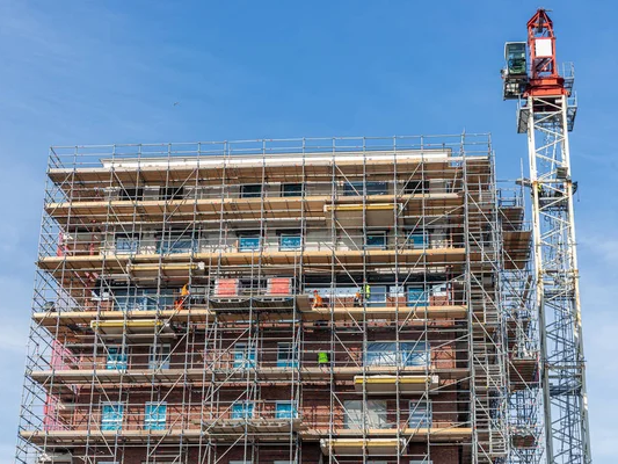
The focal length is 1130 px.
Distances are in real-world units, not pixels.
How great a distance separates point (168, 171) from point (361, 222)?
9.43 meters

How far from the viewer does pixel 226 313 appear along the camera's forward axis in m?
50.7

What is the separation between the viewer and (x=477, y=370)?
49826 mm

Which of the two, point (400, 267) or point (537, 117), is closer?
point (400, 267)

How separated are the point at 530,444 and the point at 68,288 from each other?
2278 centimetres

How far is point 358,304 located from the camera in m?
50.8

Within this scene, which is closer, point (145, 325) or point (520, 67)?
point (145, 325)

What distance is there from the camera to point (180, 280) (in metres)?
52.9

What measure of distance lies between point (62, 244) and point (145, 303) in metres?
5.18

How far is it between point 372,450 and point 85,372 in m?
13.1

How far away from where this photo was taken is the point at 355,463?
48800mm

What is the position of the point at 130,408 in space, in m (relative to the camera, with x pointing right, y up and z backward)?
(-8.05, -7.97, -50.77)

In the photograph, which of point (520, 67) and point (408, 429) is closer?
point (408, 429)

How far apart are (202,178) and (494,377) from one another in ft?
55.1

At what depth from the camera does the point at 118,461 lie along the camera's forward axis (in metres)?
49.7

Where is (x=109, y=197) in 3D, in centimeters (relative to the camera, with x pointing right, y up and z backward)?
(-953, 163, -5385)

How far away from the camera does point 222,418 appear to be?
49058 millimetres

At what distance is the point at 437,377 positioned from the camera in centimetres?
4762

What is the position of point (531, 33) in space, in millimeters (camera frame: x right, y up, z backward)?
(12176, 10876, -61482)

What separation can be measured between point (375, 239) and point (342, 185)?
9.84ft

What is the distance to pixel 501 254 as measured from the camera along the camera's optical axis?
5238 cm
